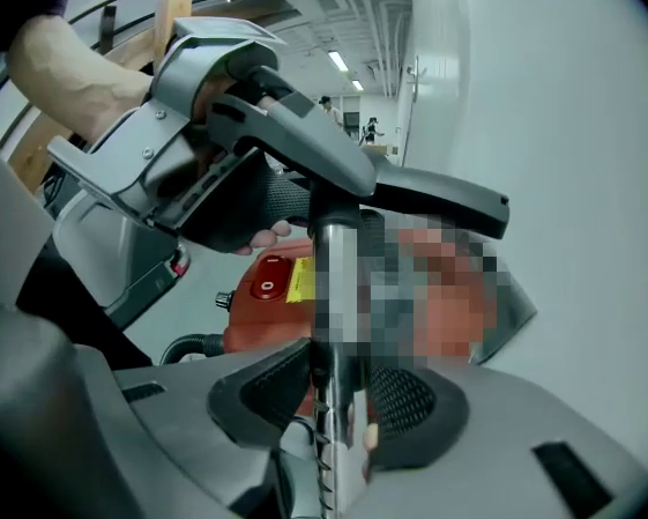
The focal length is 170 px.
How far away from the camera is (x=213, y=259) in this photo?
0.94 metres

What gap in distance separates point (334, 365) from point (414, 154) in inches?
52.70

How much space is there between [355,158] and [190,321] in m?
0.84

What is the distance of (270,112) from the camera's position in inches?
3.27

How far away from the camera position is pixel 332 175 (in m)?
0.10

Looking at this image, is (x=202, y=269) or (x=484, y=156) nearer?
(x=484, y=156)

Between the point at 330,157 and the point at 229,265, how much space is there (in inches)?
37.77

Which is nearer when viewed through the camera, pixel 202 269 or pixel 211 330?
pixel 211 330

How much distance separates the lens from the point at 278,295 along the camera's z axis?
155mm

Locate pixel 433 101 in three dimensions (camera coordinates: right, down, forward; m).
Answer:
(0.476, -0.702, 0.507)

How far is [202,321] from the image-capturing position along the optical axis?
61.6cm

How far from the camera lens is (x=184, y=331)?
0.58 m

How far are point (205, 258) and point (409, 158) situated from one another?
1.65 m

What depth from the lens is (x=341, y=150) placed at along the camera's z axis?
97mm

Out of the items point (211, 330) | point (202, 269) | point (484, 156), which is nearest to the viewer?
point (484, 156)

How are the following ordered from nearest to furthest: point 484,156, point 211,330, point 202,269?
point 484,156, point 211,330, point 202,269

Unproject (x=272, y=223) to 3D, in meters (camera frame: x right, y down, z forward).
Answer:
(-0.041, -0.028, 0.133)

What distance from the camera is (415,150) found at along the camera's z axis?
957 millimetres

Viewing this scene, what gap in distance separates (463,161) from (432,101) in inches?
20.95

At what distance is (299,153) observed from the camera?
3.81 inches

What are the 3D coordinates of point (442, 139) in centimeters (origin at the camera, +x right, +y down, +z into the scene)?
(41.3, -42.2, 44.9)

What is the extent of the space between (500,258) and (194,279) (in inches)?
44.80
